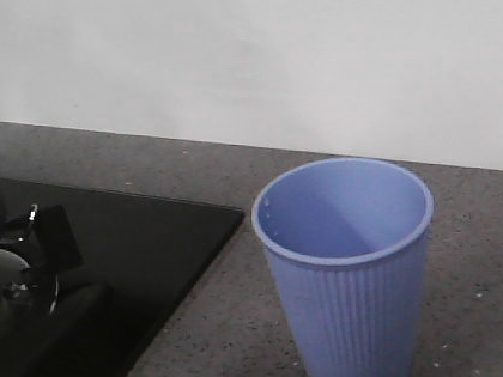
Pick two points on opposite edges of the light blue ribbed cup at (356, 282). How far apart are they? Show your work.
Physical size ≈ 6.9 cm
Edge pixels: (272, 271), (422, 291)
Size in pixels = √((422 - 272)² + (291 - 271)²) = 151 px
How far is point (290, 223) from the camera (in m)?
0.29
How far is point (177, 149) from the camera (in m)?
0.56
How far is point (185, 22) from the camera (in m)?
0.51
